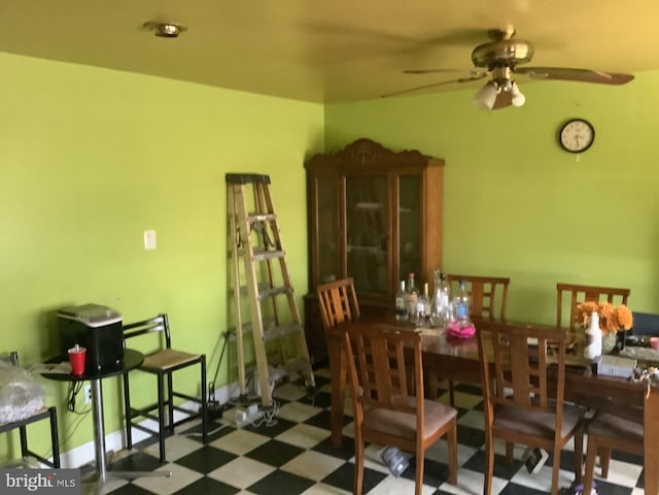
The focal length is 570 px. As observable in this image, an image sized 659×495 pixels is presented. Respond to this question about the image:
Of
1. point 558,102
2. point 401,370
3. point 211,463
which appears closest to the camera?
point 401,370

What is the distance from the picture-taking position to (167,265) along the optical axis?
3.62 metres

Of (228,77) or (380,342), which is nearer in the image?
(380,342)

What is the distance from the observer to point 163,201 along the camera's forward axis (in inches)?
141

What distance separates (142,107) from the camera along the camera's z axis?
3.41 m

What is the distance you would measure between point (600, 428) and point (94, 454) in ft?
8.64

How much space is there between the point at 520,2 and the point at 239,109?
2.37 m

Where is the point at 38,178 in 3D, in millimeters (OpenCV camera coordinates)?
(-1494, -352, 2949)

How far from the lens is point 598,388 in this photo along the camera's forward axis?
8.08ft

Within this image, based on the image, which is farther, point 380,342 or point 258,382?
point 258,382

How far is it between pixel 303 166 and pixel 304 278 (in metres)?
0.92

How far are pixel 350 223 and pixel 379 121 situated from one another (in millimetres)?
837

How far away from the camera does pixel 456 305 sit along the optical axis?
11.1 ft

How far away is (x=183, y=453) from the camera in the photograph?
3.31 m

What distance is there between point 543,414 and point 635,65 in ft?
6.76

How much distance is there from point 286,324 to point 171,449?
1.27 metres

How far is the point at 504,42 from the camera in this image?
8.20 feet

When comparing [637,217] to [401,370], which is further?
[637,217]

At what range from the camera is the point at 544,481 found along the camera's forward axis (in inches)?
115

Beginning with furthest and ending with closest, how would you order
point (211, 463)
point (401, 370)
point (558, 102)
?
1. point (558, 102)
2. point (211, 463)
3. point (401, 370)

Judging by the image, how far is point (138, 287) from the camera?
3457 millimetres

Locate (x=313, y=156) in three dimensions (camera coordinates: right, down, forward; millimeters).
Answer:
(-128, -731, 4605)

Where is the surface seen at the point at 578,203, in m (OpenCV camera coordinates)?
(1.63, -0.29, 3.75)
